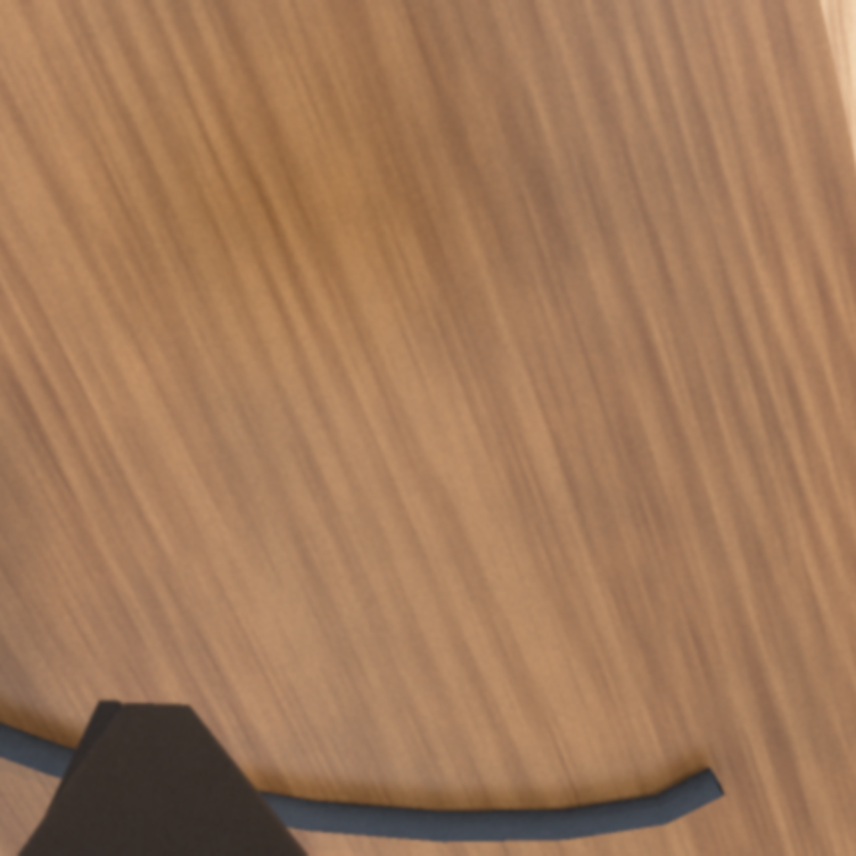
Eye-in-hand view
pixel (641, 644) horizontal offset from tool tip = Right 6.9 centimeters.
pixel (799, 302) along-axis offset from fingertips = 8.6 centimeters.
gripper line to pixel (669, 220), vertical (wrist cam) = Up 2.4 centimeters.
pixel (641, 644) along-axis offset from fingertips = 8.5 centimeters.
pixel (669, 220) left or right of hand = Right.
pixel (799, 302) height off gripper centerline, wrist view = Up 1.2 centimeters.
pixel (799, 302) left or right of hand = Right.
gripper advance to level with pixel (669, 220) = 8.5 centimeters.
